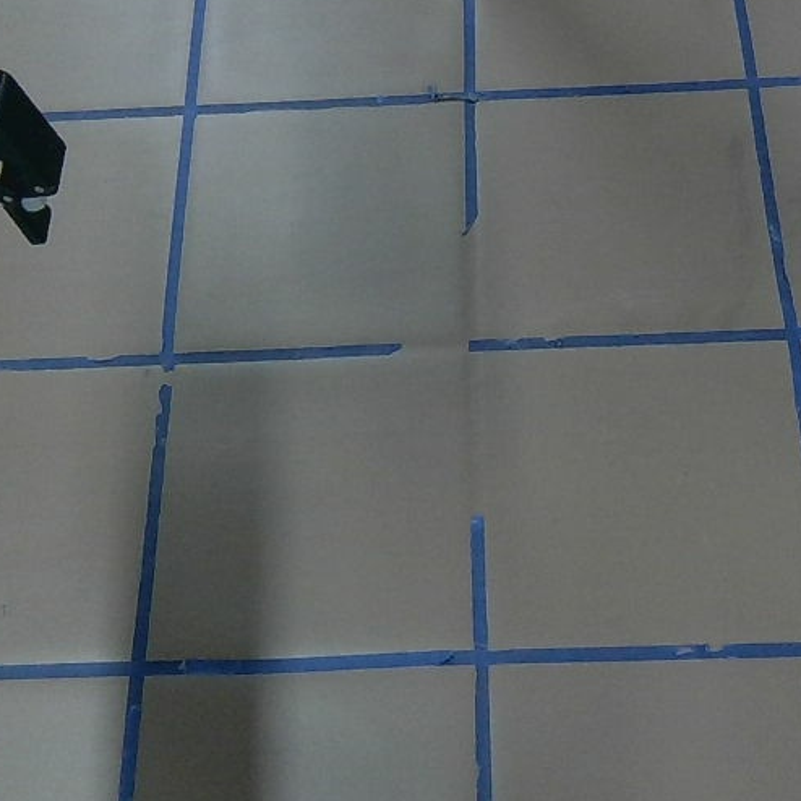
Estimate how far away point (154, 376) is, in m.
0.89
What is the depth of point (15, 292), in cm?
92.8
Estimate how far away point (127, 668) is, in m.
0.80
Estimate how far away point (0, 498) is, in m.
0.85
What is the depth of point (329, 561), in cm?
82.1
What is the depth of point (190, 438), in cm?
86.8
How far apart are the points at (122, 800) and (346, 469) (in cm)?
27.2
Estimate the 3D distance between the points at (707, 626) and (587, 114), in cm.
44.1
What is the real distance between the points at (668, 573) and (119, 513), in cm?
40.6
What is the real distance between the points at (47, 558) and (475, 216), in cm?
42.5
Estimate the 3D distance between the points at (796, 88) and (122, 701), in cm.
72.4
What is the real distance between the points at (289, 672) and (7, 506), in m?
0.25
